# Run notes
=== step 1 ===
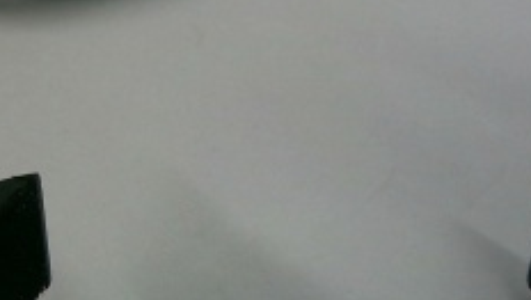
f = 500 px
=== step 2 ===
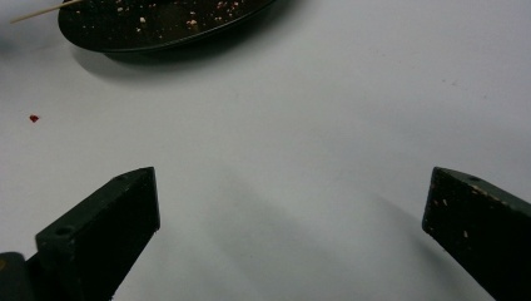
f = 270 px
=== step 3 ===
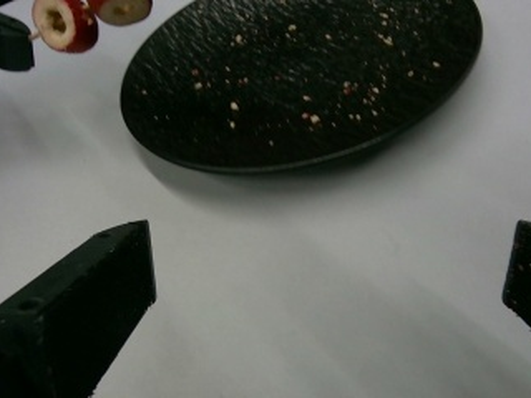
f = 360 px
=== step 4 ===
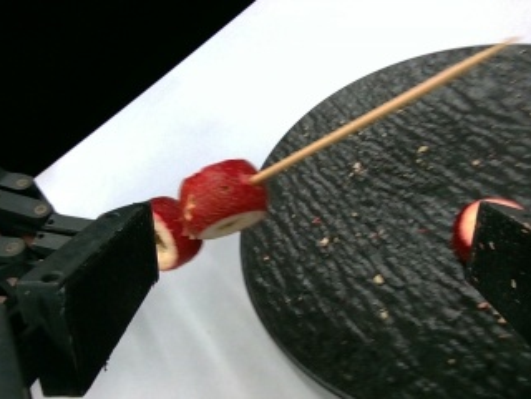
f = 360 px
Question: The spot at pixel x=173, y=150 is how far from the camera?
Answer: 35.2 cm

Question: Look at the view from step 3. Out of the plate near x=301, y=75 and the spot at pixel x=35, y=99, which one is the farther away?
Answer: The spot at pixel x=35, y=99

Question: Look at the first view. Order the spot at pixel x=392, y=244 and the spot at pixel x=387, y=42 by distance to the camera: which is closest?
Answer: The spot at pixel x=392, y=244

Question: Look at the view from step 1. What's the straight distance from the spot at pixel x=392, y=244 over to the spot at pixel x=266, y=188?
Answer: 3.3 cm

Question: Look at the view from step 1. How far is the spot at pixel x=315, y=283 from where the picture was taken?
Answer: 11.0 cm

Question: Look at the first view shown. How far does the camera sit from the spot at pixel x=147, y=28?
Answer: 16.8 cm

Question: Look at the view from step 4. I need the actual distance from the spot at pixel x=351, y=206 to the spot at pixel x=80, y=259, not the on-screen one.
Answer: 15.3 cm

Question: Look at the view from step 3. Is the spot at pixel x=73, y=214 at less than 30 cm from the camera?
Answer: Yes

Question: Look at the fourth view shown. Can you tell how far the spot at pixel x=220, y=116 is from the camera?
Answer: 35.1 cm

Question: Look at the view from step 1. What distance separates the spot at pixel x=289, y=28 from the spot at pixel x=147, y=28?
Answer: 4.9 cm

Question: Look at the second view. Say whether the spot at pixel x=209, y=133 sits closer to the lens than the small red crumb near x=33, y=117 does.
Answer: Yes

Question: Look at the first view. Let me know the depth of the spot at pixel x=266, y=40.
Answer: 15.5 cm

